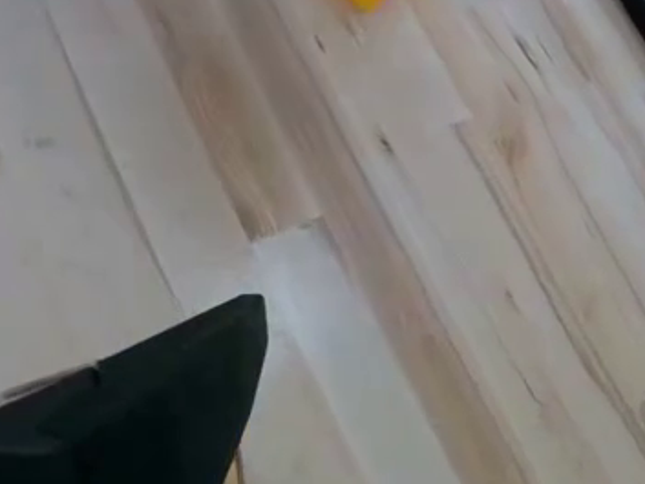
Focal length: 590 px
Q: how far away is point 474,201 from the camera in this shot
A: approx. 369 millimetres
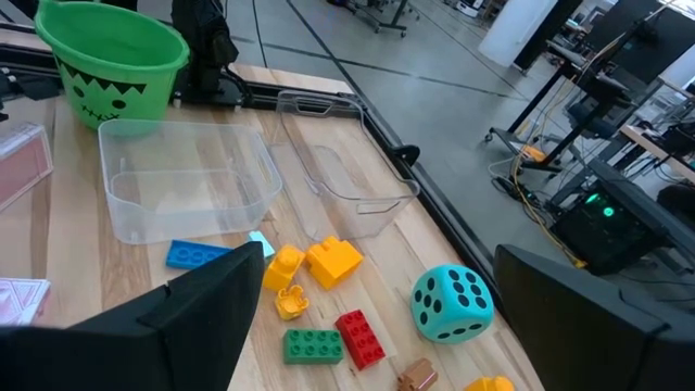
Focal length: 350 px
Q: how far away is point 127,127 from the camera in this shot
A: approx. 470 millimetres
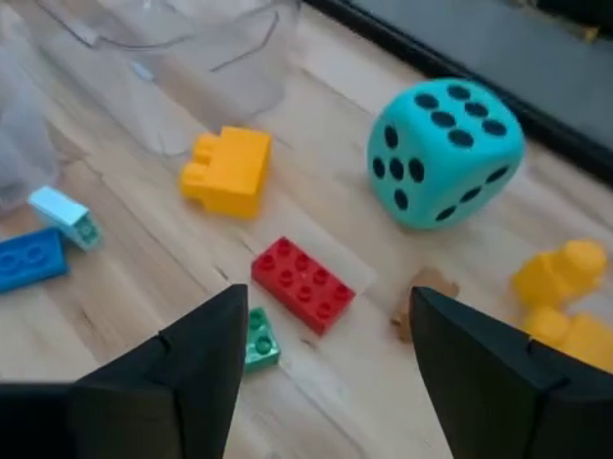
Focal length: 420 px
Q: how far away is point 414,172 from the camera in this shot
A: approx. 290 millimetres
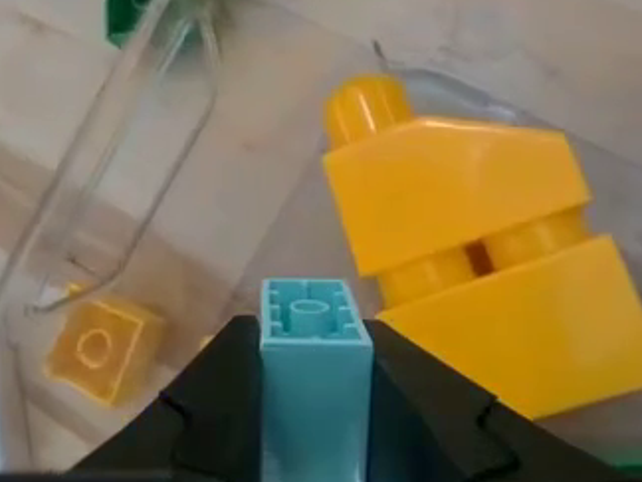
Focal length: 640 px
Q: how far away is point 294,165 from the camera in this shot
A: approx. 229 millimetres
